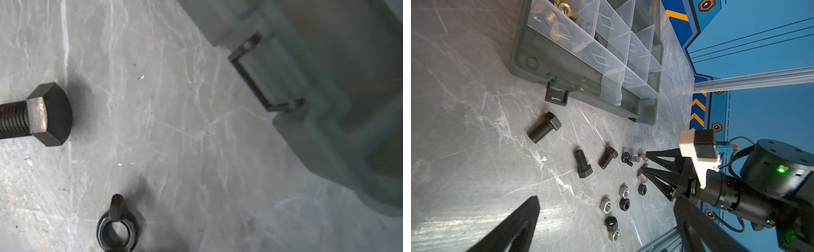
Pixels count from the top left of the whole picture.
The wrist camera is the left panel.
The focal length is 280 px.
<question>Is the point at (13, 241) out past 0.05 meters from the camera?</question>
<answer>Yes</answer>
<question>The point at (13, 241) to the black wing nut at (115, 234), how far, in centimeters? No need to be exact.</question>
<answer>Roughly 6 centimeters</answer>
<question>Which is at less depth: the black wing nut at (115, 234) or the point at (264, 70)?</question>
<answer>The point at (264, 70)</answer>
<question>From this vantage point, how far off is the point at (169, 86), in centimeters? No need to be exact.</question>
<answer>Roughly 14 centimeters</answer>
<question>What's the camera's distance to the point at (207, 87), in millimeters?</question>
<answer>Roughly 139 millimeters</answer>
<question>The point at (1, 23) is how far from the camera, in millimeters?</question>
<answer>Roughly 123 millimeters</answer>
